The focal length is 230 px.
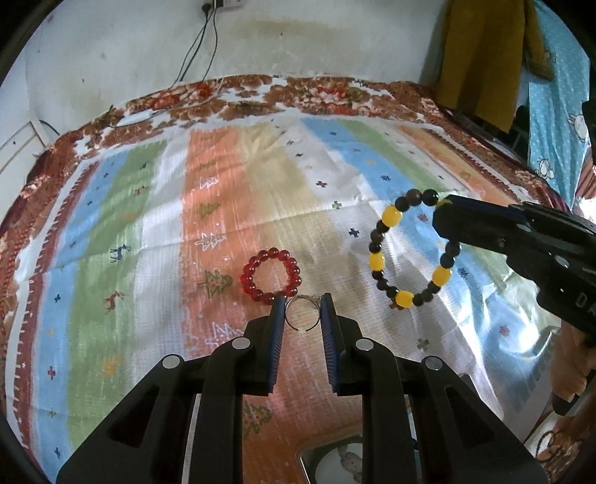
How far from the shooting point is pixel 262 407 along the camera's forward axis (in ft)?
0.537

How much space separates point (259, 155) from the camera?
1.447 feet

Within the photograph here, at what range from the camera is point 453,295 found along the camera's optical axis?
0.253 meters

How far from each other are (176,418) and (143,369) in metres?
0.185

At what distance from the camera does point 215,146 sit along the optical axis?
456mm

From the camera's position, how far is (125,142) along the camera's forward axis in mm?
491

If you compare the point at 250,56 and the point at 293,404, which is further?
the point at 250,56

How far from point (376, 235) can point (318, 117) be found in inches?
24.96

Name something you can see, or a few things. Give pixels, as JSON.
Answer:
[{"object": "thin silver wire ring", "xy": [303, 315]}, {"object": "translucent red bead bracelet", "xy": [271, 274]}]

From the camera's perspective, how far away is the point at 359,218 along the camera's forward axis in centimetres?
33.3

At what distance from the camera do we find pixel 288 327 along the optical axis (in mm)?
221

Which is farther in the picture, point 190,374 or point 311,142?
point 311,142

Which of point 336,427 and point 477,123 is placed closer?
point 336,427

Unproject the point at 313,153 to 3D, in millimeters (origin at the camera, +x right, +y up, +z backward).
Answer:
(25, 195, -456)

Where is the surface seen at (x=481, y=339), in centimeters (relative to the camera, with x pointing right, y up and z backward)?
(23.1, -12.1, -21.0)

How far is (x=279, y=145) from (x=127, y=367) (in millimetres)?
491

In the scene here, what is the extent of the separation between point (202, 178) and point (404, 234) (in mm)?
358

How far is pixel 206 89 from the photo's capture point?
2.245ft
